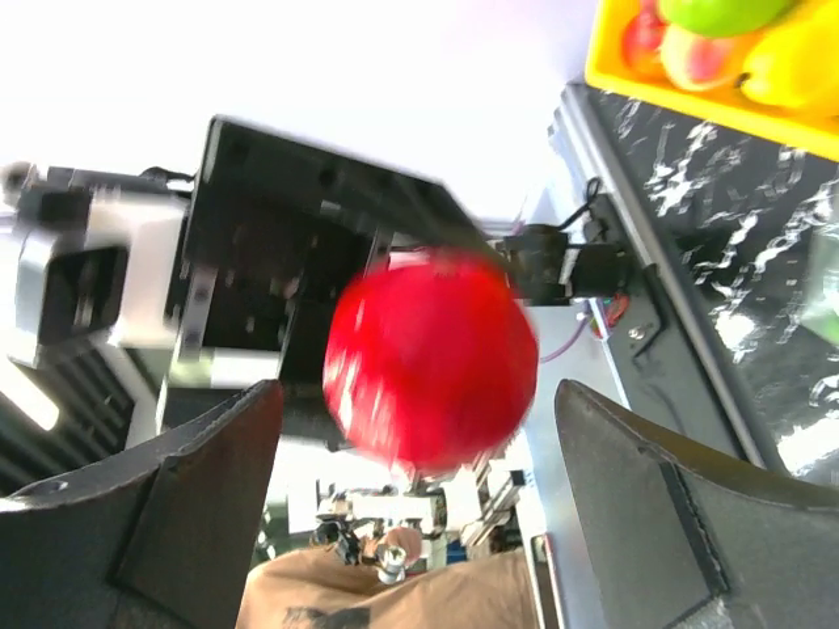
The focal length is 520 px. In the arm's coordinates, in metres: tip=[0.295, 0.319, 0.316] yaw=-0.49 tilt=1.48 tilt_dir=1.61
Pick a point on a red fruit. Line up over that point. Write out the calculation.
Red fruit: pixel (429, 367)
Where the gripper would land: (418, 386)
Offset right in the picture ≈ -0.001 m
Offset up in the picture ≈ 0.005 m
Picture right, in the arm's axes = (cos(yaw), sin(yaw)) = (cos(-0.49), sin(-0.49)) = (0.882, -0.471)
Picture up, in the arm's axes = (-sin(yaw), cos(yaw)) = (0.471, 0.882)
Move = offset right · picture right + offset up · picture up = -0.001 · (0.882, -0.471) + 0.005 · (0.471, 0.882) = (0.001, 0.005) m
Target = tip + move = (0.295, 0.319) + (0.001, 0.005) = (0.296, 0.324) m
Length of the move = √(0.001² + 0.005²) = 0.005 m
Lined up already (within 0.02 m)? 0.005 < 0.02, so yes
